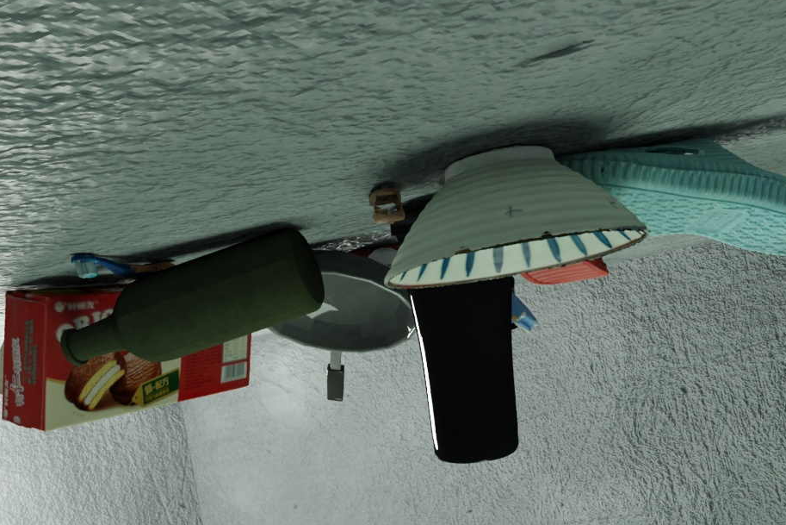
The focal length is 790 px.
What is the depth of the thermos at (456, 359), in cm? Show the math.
Edges: (457, 284), (478, 462)
Physical span parallel to the image plane ~ 15.2 cm
Span in pixels = sqrt((478 - 457)**2 + (462 - 284)**2) = 179 px
Distance from the camera = focal length * physical span / span in pixels = 790 * 15.2 / 179 = 67.1 cm
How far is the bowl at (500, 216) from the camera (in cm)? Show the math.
Edges: (385, 278), (646, 226)
Physical span parallel to the image plane ~ 17.7 cm
Span in pixels = sqrt((646 - 385)**2 + (278 - 226)**2) = 266 px
Distance from the camera = focal length * physical span / span in pixels = 790 * 17.7 / 266 = 52.6 cm
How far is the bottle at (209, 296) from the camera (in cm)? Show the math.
Edges: (63, 353), (319, 264)
Physical span parallel to the image plane ~ 21.8 cm
Span in pixels = sqrt((319 - 63)**2 + (353 - 264)**2) = 271 px
Distance from the camera = focal length * physical span / span in pixels = 790 * 21.8 / 271 = 63.5 cm
